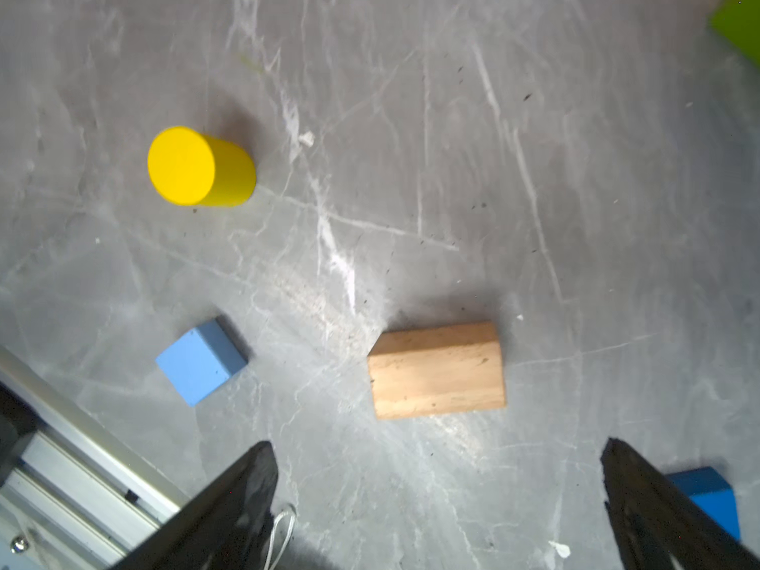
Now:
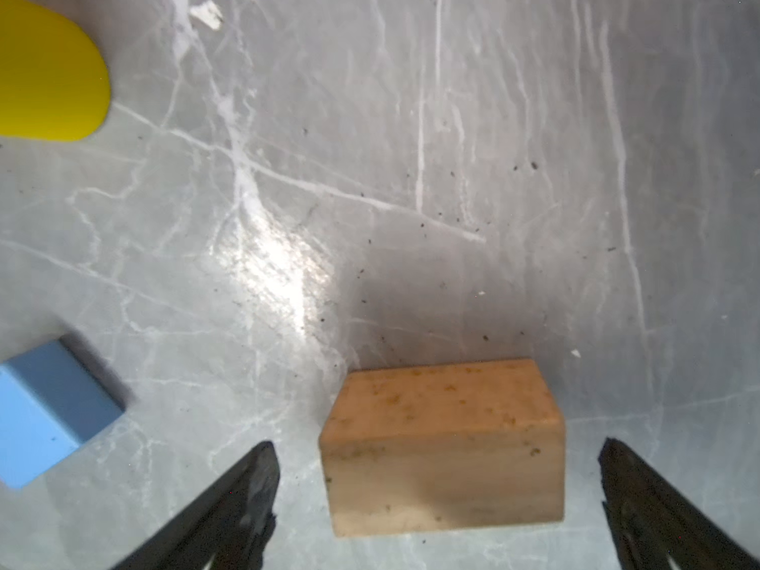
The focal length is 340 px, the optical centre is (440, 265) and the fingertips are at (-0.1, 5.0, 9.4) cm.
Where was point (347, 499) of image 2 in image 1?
[382, 392]
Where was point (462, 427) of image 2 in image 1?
[444, 348]
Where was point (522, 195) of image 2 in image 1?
[478, 222]
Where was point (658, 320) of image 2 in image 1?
[569, 294]
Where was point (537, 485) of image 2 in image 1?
[488, 381]
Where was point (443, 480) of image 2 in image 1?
[435, 379]
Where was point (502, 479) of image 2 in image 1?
[468, 378]
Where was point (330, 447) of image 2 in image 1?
[373, 360]
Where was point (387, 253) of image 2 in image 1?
[402, 259]
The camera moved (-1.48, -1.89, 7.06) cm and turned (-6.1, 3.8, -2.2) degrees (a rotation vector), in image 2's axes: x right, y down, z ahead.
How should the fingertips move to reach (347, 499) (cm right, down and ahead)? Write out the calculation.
Match in image 1: (382, 392)
Lens distortion: small
With the camera's turn undone = (382, 392) rotated by (6.1, -3.8, 2.2) degrees = (357, 351)
Parallax in y = 351 - 499 = -148 px
Pixels from centre = 351 - 265 = 86 px
Depth = (focal length * move down - pixels from centre * move ahead) / parallax = (340 * (-1.89) - 86 * 7.06) / (-148) = (-642.6 - 607.16) / (-148) = -1249.76 / (-148) = 8.4 cm
Right of the camera: about -2.3 cm
Down from the camera: about 5.4 cm
Offset = (right, down, depth) - fingertips = (-2.3, 5.4, 8.4) - (-0.1, 5.0, 9.4) = (-2.2, 0.4, -1.0) cm
If I closed now, would that point be between the fingertips? maybe
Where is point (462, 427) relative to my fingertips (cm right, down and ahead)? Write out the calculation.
Match in image 1: (444, 348)
Lens distortion: small
With the camera's turn undone = (444, 348) rotated by (6.1, -3.8, 2.2) degrees = (419, 310)
Parallax in y = 310 - 427 = -117 px
Pixels from centre = 310 - 265 = 45 px
Depth = (focal length * move down - pixels from centre * move ahead) / parallax = (340 * (-1.89) - 45 * 7.06) / (-117) = (-642.6 - 317.7) / (-117) = -960.3 / (-117) = 8.2 cm
Right of the camera: about 0.5 cm
Down from the camera: about 3.7 cm
Offset = (right, down, depth) - fingertips = (0.5, 3.7, 8.2) - (-0.1, 5.0, 9.4) = (0.6, -1.3, -1.2) cm
If I closed now, would that point be between the fingertips? maybe
